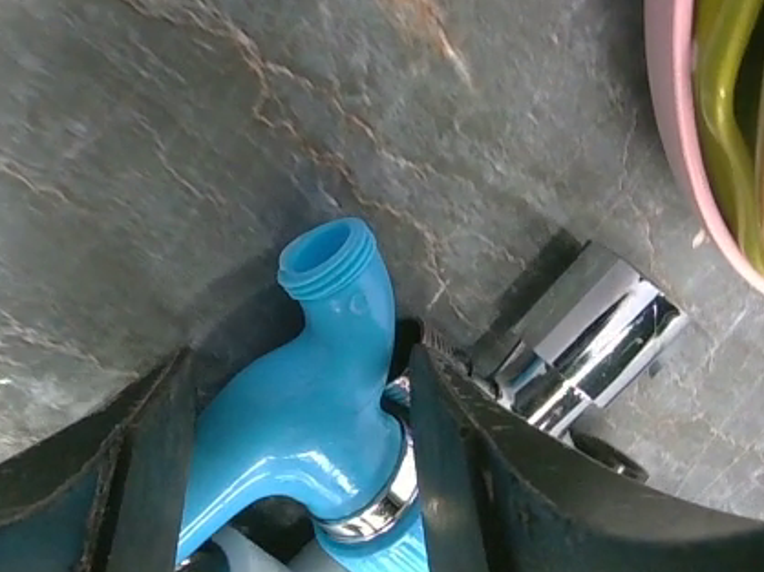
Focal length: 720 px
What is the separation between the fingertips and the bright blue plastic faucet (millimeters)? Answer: The separation between the fingertips and the bright blue plastic faucet measures 15 mm.
